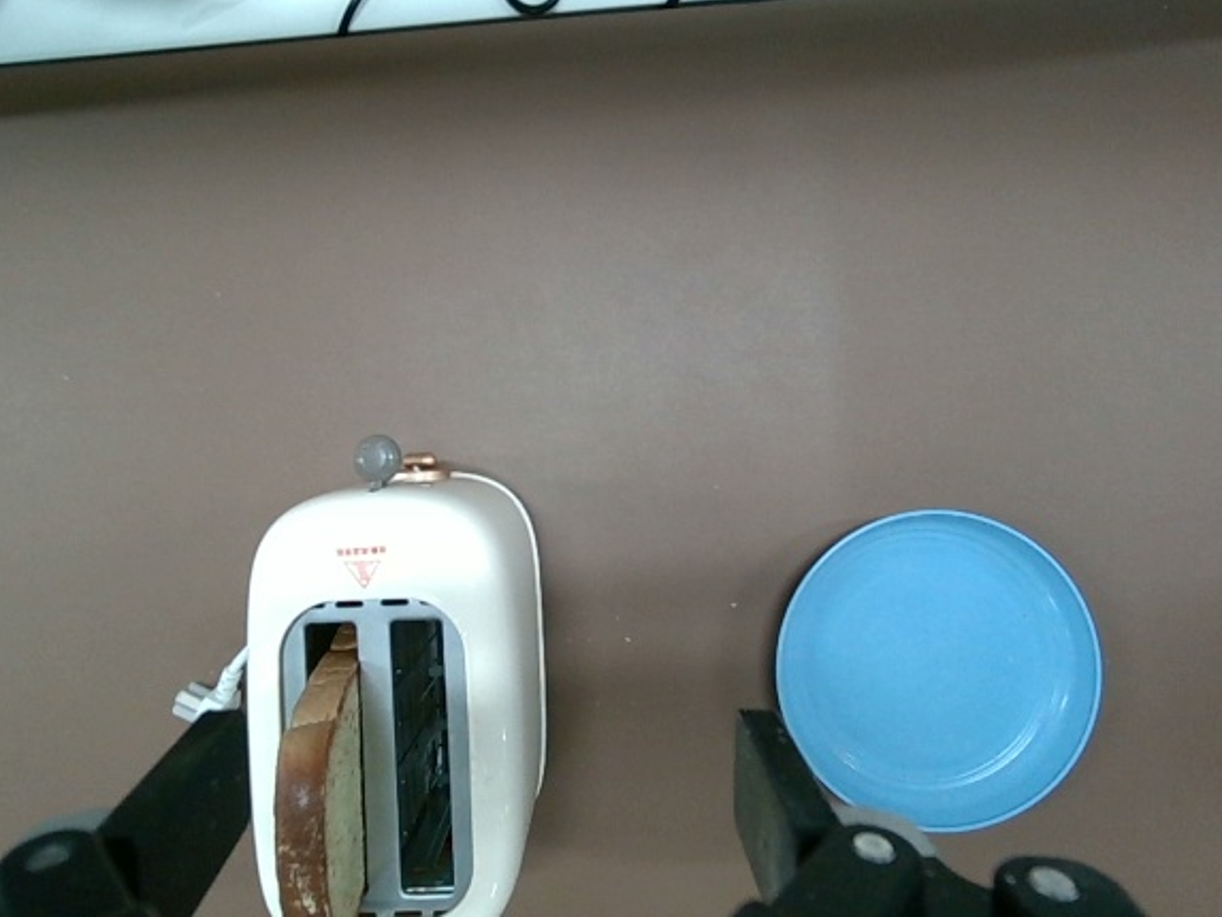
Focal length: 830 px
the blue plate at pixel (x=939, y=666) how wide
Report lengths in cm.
19.9 centimeters

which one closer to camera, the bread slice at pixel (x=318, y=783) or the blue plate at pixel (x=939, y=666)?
the bread slice

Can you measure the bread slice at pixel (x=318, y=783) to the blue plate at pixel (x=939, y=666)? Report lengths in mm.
398 millimeters

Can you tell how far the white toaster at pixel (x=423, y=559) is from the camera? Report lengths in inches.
15.4 inches

